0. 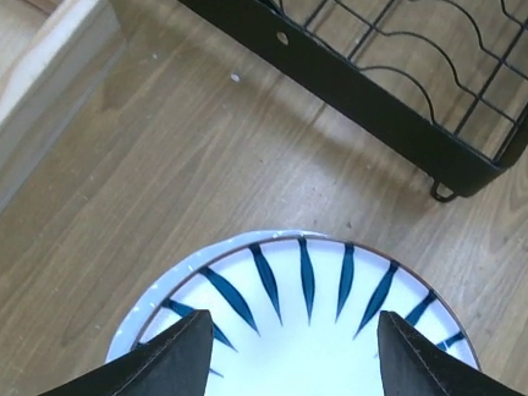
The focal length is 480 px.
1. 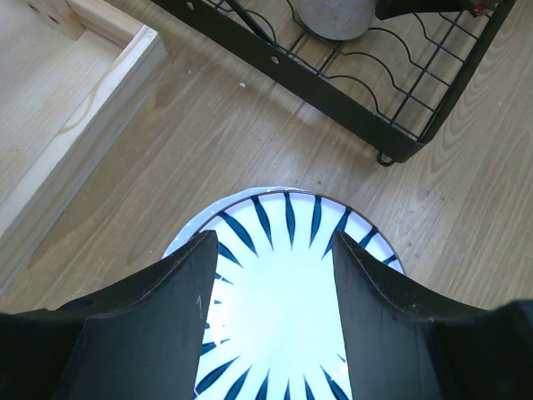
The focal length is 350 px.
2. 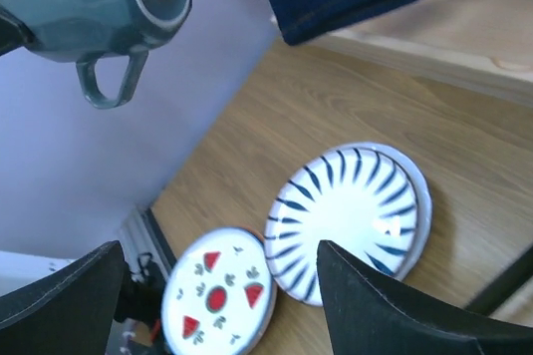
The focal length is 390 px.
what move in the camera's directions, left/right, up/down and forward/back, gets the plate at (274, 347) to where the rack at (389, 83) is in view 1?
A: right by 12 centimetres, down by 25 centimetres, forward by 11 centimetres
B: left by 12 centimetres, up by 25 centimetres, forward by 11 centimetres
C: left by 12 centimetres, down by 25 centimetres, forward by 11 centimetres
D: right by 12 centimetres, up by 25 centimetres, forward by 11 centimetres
D: right by 12 centimetres, up by 25 centimetres, forward by 11 centimetres
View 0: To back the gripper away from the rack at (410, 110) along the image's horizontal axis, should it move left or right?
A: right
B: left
B: left
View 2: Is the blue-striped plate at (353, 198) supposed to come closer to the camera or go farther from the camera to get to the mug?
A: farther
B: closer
B: closer
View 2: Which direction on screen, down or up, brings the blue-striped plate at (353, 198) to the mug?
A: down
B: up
B: up
